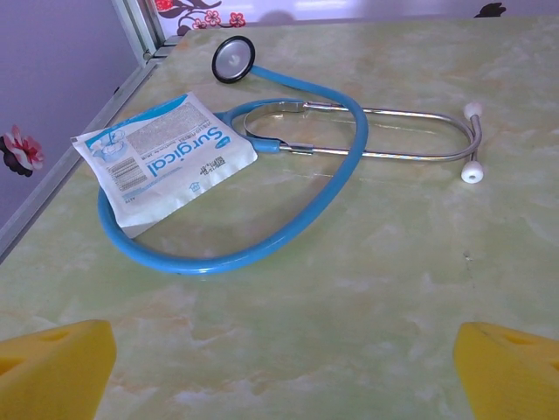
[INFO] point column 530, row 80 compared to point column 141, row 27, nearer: Point column 530, row 80.
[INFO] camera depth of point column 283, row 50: 353 mm.
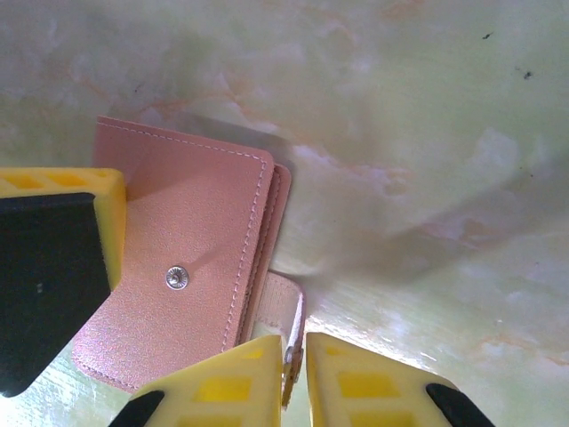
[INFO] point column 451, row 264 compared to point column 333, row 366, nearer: Point column 333, row 366.
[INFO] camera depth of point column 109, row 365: 144 mm.
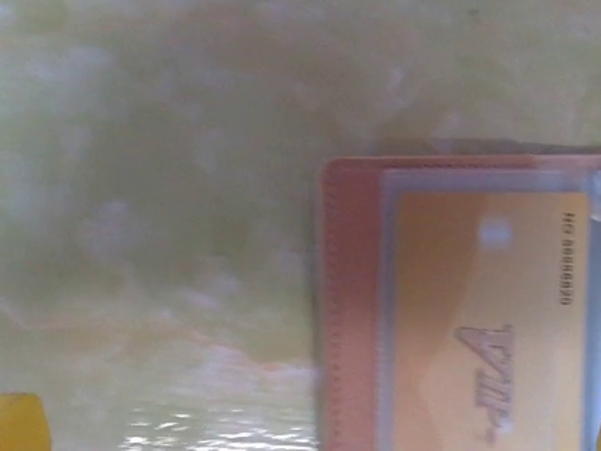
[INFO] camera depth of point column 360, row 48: 146 mm.
